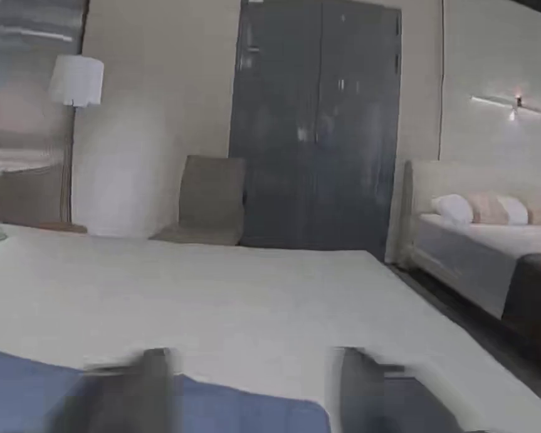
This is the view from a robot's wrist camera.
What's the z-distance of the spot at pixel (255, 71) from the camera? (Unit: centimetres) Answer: Around 277.0 cm.
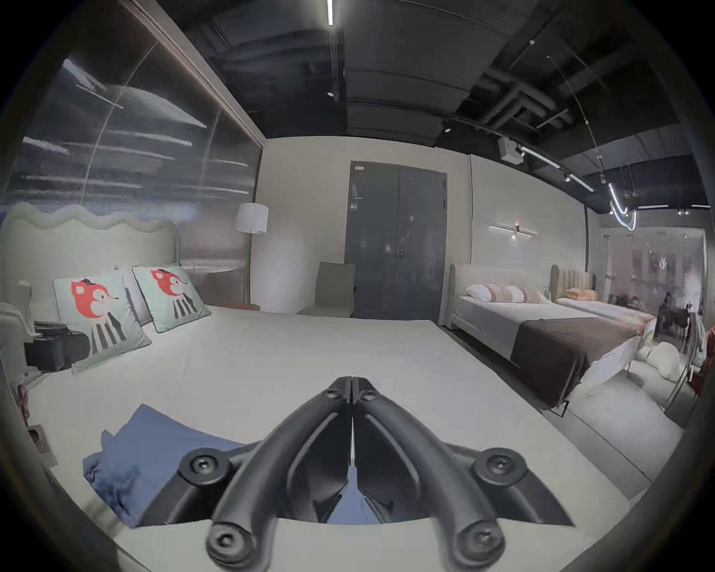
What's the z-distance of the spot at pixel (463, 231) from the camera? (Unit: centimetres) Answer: Around 286.1 cm.
